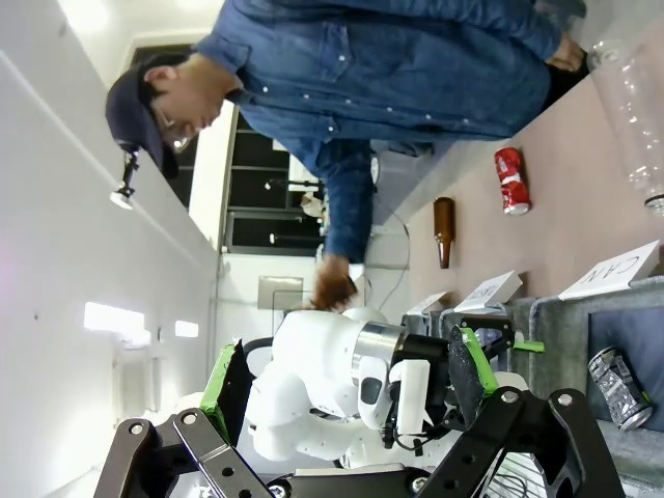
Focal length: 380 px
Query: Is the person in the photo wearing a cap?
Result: Yes, the person is wearing a dark cap.
Query: Camera distance of pixel 586,231 in metres? Leave out the unit.
Result: 0.50
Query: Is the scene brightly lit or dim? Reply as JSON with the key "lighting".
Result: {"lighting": "brightly lit"}
Query: Is the red can seen at 509,180 in front of pixel 181,236, as seen from the camera? Reply YES or NO.
Result: YES.
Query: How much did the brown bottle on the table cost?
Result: Can't tell from the photo.
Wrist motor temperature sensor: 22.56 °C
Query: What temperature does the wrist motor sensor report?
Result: 22.56 °C
